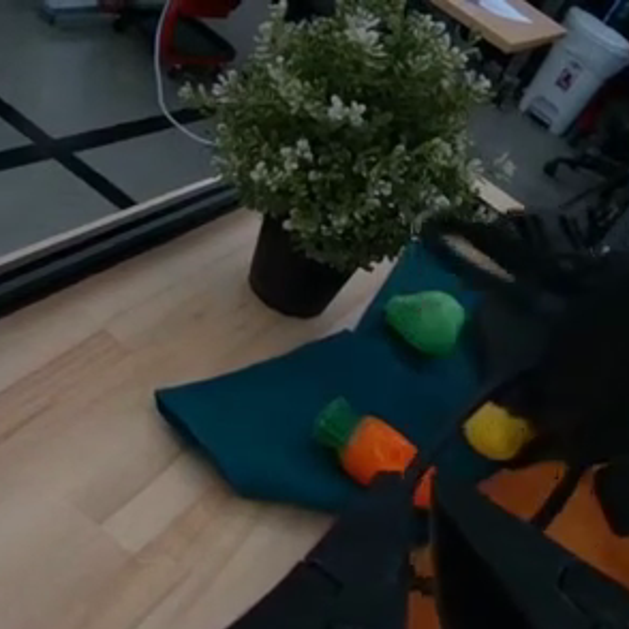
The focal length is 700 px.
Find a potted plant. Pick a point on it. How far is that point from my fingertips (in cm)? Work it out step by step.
Where the fingertips would meet: pixel (422, 513), depth: about 11.0 cm
Potted plant: pixel (341, 108), depth: about 36.6 cm
Forward = object depth - fingertip depth = 36.6 - 11.0 = 25.6 cm
Right of the fingertips: about -1.9 cm
Down from the fingertips: about -17.0 cm
Distance = sqrt(forward^2 + right^2 + down^2) = sqrt(25.6^2 + (-1.9)^2 + (-17.0)^2) = 30.8 cm
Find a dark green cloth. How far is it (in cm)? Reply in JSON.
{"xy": [240, 413], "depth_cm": 41.7}
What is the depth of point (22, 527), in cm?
32.2
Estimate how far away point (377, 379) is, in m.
0.498
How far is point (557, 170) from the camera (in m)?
3.825
